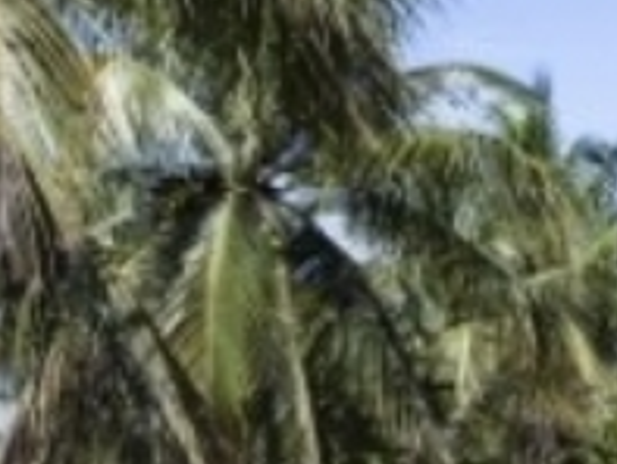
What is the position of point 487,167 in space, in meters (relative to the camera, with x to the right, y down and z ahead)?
(1.45, -0.52, 19.52)

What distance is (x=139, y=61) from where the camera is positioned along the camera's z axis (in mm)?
14357

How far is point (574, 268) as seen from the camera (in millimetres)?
31618

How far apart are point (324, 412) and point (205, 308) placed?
16.3 ft

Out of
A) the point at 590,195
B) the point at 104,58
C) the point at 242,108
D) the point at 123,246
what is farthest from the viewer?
the point at 590,195

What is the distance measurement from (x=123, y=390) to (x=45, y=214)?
1.84m

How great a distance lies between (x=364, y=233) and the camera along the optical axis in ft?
69.7

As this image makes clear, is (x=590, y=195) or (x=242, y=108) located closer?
(x=242, y=108)

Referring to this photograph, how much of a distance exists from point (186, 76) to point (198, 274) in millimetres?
6370

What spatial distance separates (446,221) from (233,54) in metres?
10.2

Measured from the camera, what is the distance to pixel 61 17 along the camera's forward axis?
9921mm

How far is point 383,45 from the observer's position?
11.2 metres

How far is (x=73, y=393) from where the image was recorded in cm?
1051

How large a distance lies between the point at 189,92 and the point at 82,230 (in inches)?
337

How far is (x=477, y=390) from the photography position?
115 feet

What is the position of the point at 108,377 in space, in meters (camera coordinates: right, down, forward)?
(-0.84, 0.61, 10.10)

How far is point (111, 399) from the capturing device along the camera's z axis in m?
10.2

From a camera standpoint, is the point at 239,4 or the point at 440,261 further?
the point at 440,261

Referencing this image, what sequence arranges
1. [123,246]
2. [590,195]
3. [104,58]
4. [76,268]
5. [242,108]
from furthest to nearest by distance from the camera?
[590,195]
[123,246]
[242,108]
[104,58]
[76,268]

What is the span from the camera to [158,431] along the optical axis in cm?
1019

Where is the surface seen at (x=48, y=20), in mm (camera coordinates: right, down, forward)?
(-953, -775, 8821)

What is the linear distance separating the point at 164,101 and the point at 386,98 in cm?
710

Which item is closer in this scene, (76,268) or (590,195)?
(76,268)
